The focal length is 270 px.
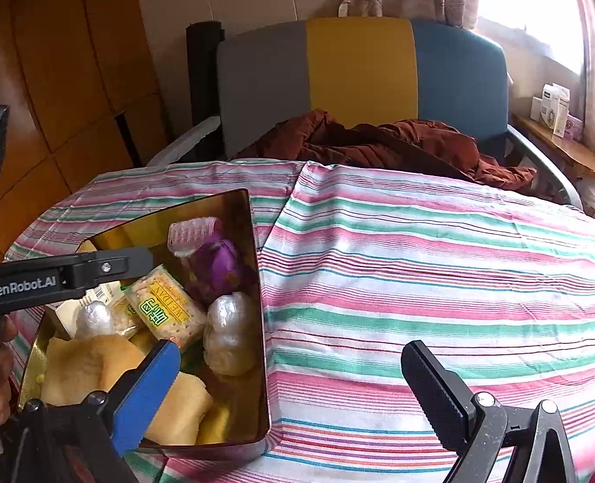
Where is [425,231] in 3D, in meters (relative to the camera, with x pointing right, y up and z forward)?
(0.161, 0.014, 0.309)

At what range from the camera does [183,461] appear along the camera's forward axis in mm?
137

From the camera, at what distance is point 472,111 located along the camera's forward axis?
717 millimetres

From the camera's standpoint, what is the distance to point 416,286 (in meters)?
0.250

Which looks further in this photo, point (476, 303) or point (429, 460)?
point (476, 303)

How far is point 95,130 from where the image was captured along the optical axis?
83.9 cm

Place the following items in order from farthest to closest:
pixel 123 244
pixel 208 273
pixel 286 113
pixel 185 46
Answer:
pixel 185 46 → pixel 286 113 → pixel 123 244 → pixel 208 273

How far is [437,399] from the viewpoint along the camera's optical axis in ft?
0.228

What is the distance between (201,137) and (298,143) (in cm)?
50.3

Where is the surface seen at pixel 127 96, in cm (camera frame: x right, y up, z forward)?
(-82.4, 74.0, 97.3)

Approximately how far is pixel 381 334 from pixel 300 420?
100mm

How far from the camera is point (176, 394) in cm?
14.3

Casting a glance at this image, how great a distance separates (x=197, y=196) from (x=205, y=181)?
57 millimetres

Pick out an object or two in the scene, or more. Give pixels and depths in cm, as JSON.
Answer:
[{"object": "purple packet", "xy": [217, 263], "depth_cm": 24.5}, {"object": "brown cloth", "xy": [378, 142], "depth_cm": 52.7}, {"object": "gold tin", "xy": [205, 201], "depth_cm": 32.3}, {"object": "striped cloth", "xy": [442, 284], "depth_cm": 24.8}]

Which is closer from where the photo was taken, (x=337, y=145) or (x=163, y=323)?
(x=163, y=323)

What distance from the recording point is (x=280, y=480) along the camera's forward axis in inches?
5.00

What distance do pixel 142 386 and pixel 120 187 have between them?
668 millimetres

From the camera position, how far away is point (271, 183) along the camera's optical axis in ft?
1.403
